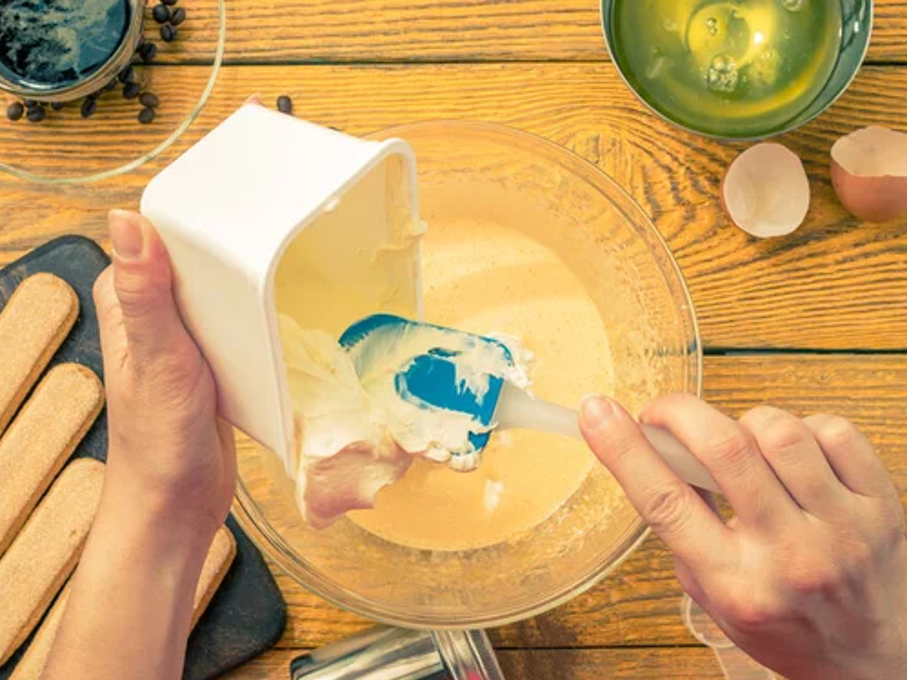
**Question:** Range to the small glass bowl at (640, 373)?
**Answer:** The depth is 0.690 metres.

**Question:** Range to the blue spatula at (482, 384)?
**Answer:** The depth is 0.606 metres.

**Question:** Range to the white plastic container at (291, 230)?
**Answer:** The depth is 0.514 metres.

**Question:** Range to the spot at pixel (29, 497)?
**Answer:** The depth is 0.699 metres.

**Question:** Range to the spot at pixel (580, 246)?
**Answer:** The depth is 0.696 metres.

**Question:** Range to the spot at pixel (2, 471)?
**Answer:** The depth is 0.699 metres.

